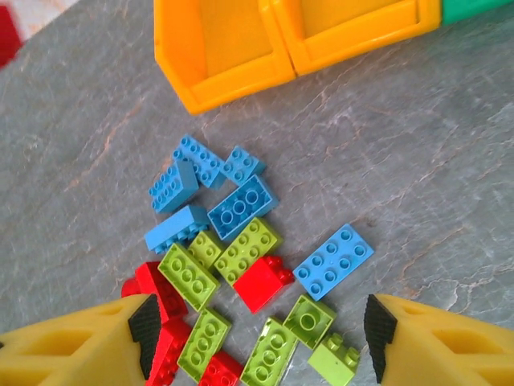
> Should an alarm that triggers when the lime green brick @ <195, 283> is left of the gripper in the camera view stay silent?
No.
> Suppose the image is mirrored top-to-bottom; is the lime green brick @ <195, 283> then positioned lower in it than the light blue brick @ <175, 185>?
No.
